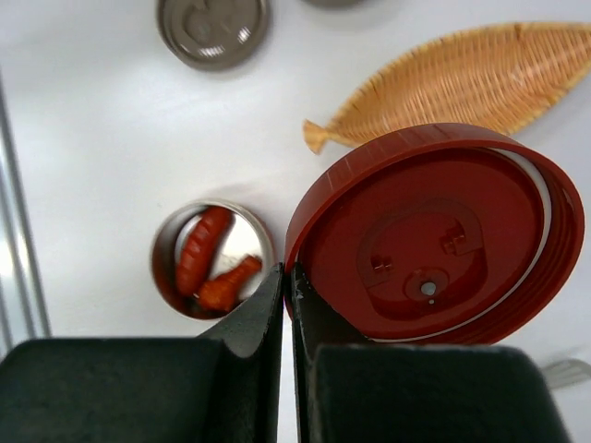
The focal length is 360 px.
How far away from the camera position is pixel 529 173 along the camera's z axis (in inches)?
5.54

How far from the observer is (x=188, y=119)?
1.263 ft

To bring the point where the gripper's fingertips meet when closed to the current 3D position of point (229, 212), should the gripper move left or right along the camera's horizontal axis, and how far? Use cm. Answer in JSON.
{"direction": "left", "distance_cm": 6.1}

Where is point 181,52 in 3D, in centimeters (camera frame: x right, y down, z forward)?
(-12.0, -18.1, 37.7)

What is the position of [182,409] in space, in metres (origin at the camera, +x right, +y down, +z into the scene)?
(-0.010, 0.016, 0.030)

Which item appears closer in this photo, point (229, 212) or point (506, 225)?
point (506, 225)

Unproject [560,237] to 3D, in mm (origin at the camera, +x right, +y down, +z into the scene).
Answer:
(112, 5, 151)

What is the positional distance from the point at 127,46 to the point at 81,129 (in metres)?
0.10

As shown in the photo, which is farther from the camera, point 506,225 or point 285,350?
point 506,225

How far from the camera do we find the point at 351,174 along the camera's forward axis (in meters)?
0.12

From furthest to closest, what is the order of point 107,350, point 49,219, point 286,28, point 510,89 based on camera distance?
point 49,219 > point 286,28 > point 510,89 > point 107,350

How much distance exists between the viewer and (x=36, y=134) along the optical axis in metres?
0.40

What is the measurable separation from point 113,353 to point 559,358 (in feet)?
1.40

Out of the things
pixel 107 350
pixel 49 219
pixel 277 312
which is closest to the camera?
pixel 107 350

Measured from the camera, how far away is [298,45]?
0.37 m

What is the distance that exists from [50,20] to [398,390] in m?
0.53

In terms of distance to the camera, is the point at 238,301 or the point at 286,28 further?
the point at 286,28

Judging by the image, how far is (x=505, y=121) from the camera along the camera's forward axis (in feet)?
1.07

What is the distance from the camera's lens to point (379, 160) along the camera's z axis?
11.8cm

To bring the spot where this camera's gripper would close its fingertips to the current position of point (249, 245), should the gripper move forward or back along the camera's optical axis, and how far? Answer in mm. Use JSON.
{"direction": "forward", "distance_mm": 218}

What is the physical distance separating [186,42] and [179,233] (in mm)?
201

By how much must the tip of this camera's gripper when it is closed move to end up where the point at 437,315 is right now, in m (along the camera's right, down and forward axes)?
(0.072, 0.024, 0.025)

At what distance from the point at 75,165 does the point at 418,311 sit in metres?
0.39

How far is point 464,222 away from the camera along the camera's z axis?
15.3cm

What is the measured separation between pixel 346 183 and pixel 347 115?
229 millimetres

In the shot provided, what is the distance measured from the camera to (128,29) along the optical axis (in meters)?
0.39

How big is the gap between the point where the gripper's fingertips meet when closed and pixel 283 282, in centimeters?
1.9
